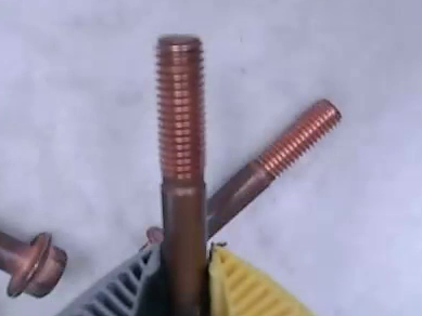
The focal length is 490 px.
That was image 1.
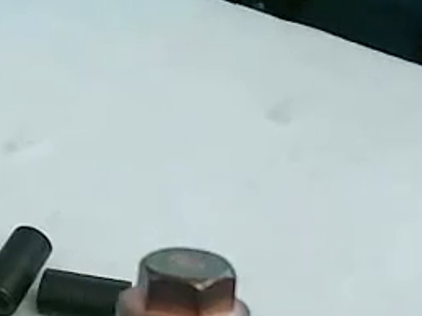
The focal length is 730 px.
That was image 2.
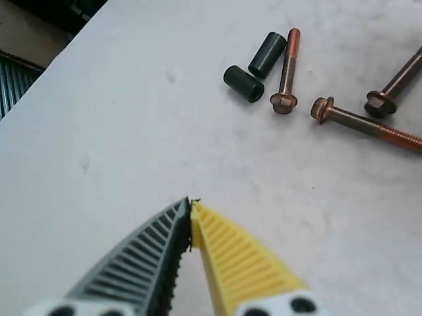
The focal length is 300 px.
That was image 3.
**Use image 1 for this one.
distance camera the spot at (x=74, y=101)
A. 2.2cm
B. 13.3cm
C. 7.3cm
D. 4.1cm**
B.

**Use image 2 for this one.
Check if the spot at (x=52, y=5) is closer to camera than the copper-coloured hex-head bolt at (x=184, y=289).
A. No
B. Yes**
A.

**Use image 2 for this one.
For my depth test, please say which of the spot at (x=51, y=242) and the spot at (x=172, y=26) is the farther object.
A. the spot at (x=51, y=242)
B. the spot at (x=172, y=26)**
B.

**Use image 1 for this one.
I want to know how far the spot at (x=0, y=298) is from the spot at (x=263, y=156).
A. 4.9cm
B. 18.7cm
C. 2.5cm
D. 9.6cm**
D.

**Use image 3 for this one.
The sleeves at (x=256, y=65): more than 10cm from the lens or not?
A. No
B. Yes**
B.

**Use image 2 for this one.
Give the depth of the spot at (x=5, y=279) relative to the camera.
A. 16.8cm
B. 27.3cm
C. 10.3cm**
B.

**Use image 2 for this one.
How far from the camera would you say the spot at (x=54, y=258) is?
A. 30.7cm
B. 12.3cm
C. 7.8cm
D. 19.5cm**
A.

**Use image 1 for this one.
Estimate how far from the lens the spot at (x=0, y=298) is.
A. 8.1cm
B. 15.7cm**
B.

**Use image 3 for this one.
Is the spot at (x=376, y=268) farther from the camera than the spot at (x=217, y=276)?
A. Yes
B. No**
A.

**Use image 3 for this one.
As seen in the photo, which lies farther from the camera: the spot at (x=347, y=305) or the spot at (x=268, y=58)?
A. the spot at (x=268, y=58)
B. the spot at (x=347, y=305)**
A.

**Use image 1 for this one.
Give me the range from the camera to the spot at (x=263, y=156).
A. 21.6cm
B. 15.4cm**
B.

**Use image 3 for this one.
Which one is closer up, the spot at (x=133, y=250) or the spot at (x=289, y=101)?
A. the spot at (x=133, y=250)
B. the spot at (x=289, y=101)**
A.

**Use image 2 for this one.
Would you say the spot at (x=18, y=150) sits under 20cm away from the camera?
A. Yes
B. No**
B.

